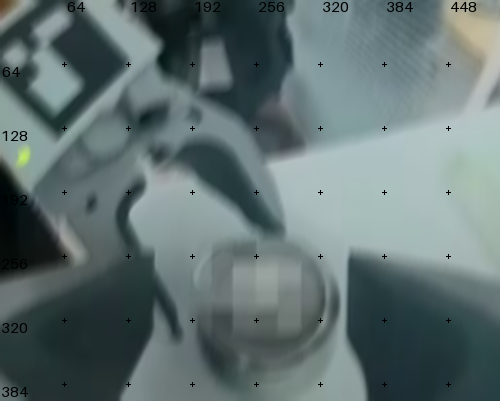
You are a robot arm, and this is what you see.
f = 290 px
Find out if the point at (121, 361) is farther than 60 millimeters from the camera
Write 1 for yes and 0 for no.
1

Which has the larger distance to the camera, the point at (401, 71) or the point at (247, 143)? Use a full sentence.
Of the point at (401, 71) and the point at (247, 143), the more remote from the camera is the point at (401, 71).

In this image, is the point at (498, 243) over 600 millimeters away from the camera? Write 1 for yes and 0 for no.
0

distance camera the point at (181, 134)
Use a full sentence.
The distance from the camera to the point at (181, 134) is 171 millimeters.

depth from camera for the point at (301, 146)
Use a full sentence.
Measured from the camera, the point at (301, 146) is 1348 millimeters away.

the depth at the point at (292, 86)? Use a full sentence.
The z-distance from the camera to the point at (292, 86) is 1317 millimeters.

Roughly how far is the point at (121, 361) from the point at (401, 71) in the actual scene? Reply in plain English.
Straight-line distance, the point at (121, 361) to the point at (401, 71): 759 millimeters.

